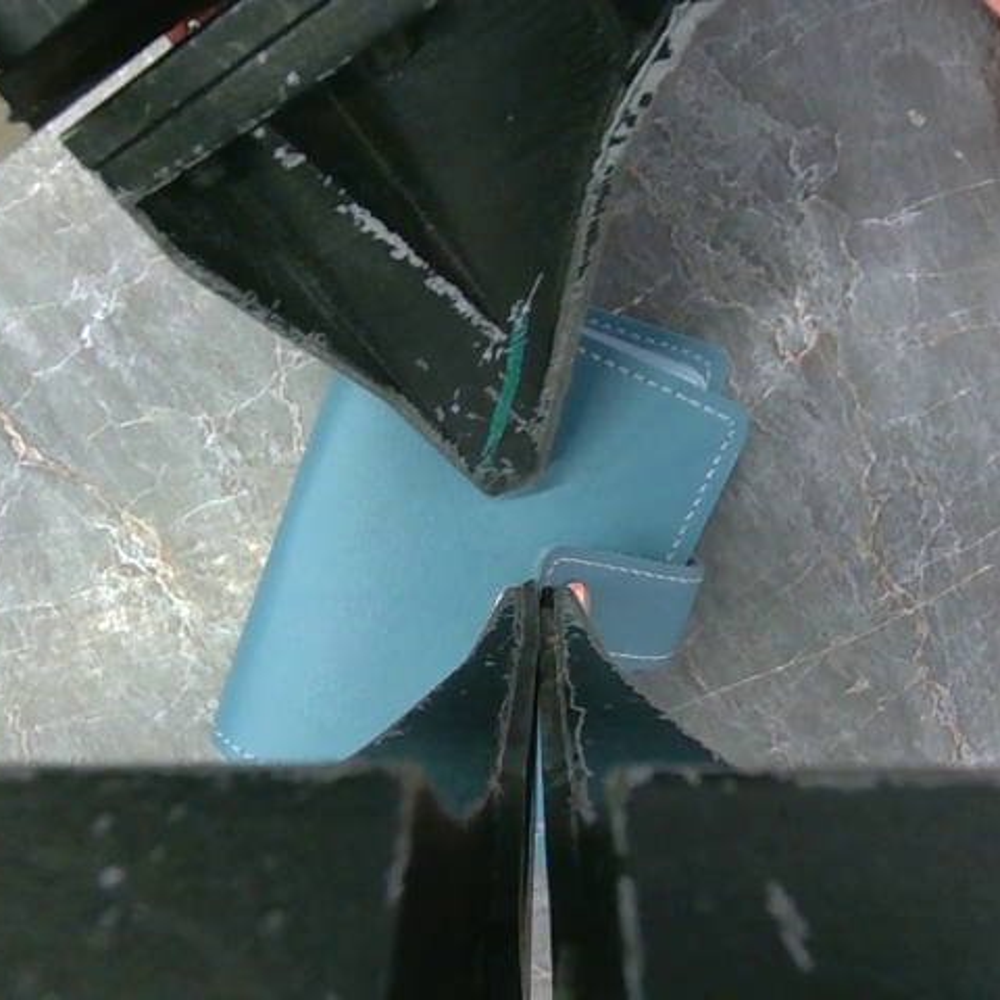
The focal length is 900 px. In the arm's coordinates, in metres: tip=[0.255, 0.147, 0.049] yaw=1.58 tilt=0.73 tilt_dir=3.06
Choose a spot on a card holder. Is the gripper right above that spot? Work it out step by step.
Card holder: at (403, 551)
Where the gripper would land: (532, 572)
Offset right in the picture ≈ -0.025 m
Offset up in the picture ≈ 0.004 m
Picture right, in the arm's axes = (cos(yaw), sin(yaw)) = (cos(1.58), sin(1.58)) = (-0.009, 1.000)
Picture up, in the arm's axes = (-sin(yaw), cos(yaw)) = (-1.000, -0.009)
Move = offset right * picture right + offset up * picture up = -0.025 * (-0.009, 1.000) + 0.004 * (-1.000, -0.009) = (-0.004, -0.025) m
New position = tip + move = (0.255, 0.147) + (-0.004, -0.025) = (0.251, 0.122) m
Length of the move = sqrt((-0.004)^2 + (-0.025)^2) = 0.025 m
Lined up (within 0.02 m)? 0.025 >= 0.02, so no
